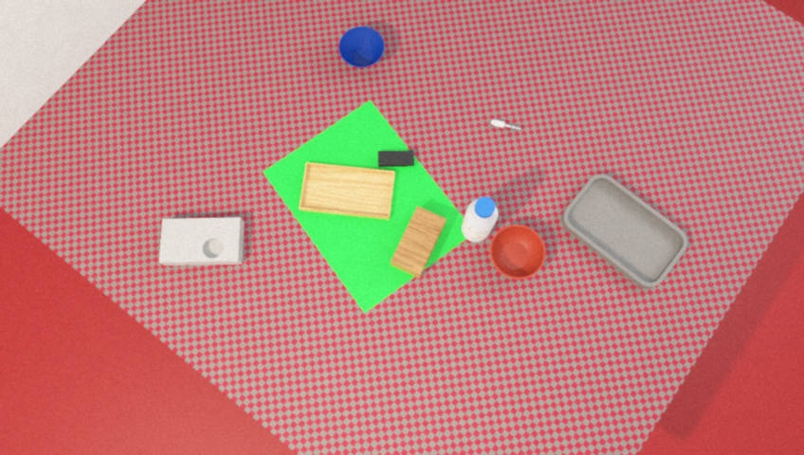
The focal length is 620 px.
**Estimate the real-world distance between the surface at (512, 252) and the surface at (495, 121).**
Approx. 0.233 metres.

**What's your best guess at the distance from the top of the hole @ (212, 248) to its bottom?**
Approx. 0.013 metres.

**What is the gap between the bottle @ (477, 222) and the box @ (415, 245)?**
Approx. 0.028 metres.

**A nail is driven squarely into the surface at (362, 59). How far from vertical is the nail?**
Approx. 1 deg.

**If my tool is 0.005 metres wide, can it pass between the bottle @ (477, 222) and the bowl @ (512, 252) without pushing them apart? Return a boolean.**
True

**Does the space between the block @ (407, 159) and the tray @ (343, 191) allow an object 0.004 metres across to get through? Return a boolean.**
True

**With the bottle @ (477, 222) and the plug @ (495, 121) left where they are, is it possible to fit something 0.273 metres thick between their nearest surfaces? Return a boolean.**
False

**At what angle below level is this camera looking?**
Approx. 75 deg.

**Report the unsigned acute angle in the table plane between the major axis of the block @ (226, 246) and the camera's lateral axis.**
Approx. 1 deg.

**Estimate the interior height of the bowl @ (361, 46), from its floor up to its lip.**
Approx. 0.037 metres.

